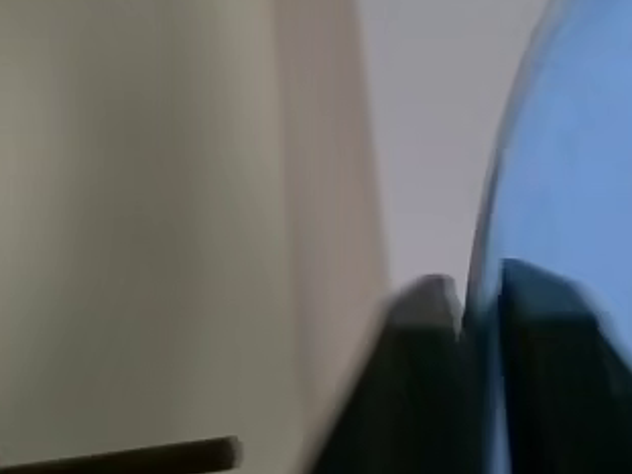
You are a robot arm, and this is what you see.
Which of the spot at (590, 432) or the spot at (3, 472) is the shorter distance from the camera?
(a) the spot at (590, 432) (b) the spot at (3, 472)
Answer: a
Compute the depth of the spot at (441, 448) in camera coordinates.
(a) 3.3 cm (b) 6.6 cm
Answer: b
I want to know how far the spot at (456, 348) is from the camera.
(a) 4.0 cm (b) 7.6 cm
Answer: b
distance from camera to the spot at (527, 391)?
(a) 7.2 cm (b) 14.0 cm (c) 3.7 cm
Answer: a
